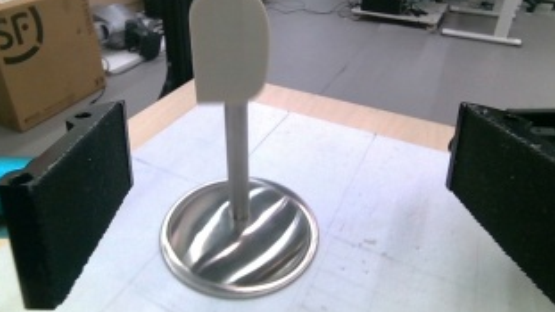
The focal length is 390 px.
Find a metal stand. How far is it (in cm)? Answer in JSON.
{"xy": [240, 234], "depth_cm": 35.7}
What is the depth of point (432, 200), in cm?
40.6
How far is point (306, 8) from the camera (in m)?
3.493
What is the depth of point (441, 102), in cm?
190.4
